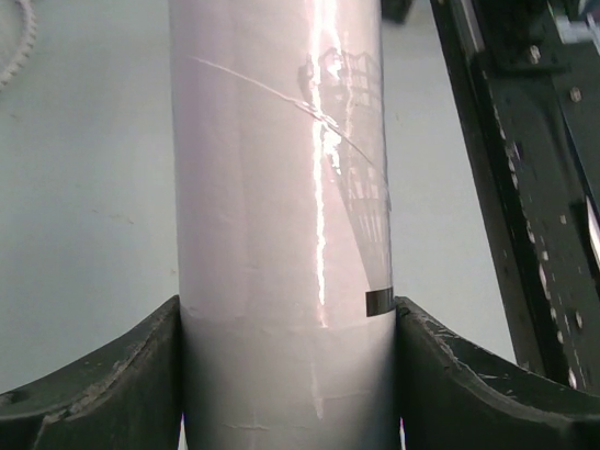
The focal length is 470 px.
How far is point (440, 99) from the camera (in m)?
0.429
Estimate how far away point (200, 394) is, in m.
0.115
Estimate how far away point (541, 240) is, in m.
0.373
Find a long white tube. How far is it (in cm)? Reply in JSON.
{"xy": [278, 103], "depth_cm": 10.8}
